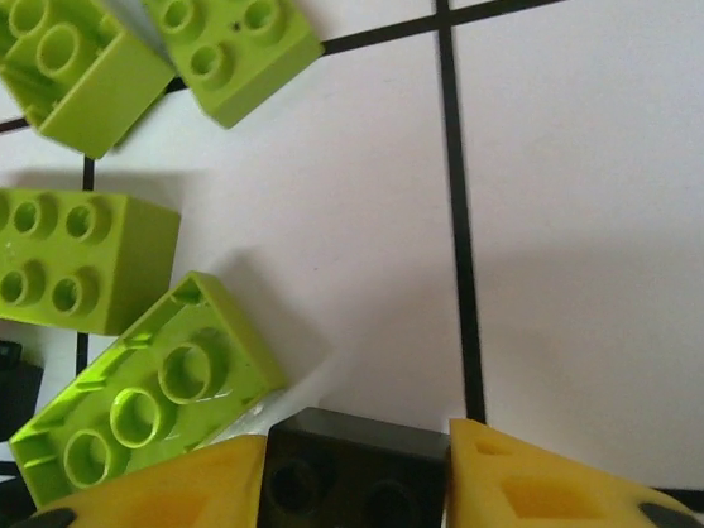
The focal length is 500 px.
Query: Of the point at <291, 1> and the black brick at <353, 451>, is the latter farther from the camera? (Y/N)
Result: N.
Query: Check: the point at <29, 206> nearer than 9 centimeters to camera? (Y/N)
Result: N.
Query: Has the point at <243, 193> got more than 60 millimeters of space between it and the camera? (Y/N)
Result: Y.
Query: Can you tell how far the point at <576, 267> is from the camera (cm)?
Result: Seen from the camera, the point at <576, 267> lies at a depth of 9.6 centimeters.
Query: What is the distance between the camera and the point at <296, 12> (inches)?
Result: From the lens, the point at <296, 12> is about 4.4 inches away.
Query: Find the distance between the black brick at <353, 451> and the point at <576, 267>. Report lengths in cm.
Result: The point at <576, 267> lies at a distance from the black brick at <353, 451> of about 5.5 centimeters.
